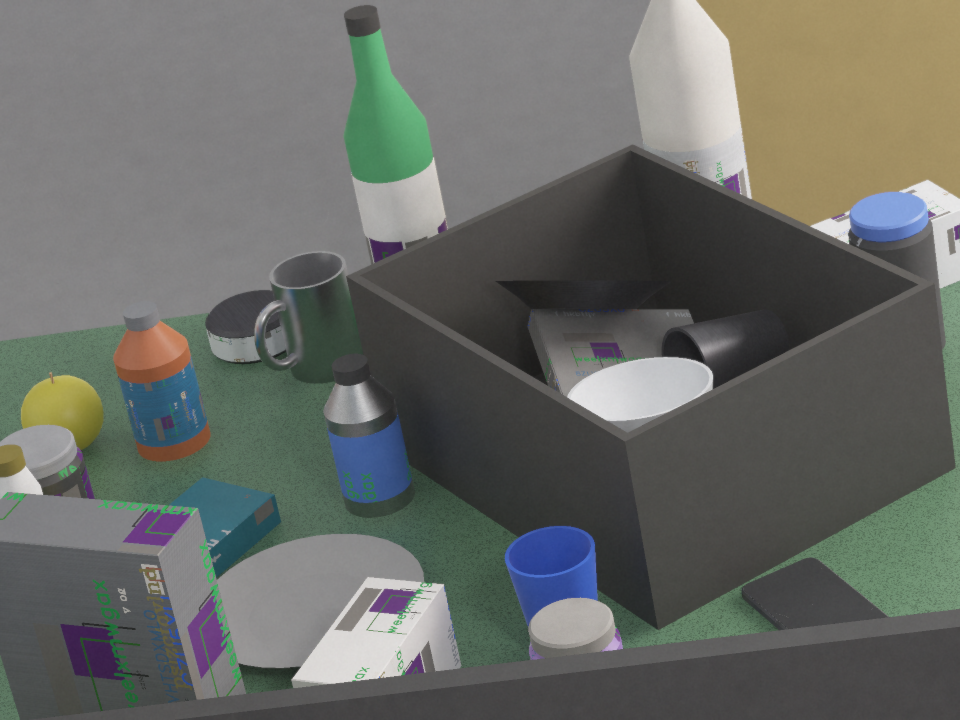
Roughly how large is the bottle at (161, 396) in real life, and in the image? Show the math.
Physical size ≈ 14.3 cm
Endpoints: (137, 302), (178, 458)
Apparent size = √((178 − 137)² + (458 − 302)²) = 161 px
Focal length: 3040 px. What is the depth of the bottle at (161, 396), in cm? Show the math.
Depth = focal length × physical size ÷ apparent size = 3040 × 14.3 ÷ 161 = 270.0 cm
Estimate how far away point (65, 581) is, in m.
2.18
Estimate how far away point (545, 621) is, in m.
2.17
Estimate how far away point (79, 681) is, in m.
2.23
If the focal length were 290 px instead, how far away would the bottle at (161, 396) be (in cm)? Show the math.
Depth = focal length × physical size ÷ apparent size = 290 × 14.3 ÷ 161 = 25.8 cm
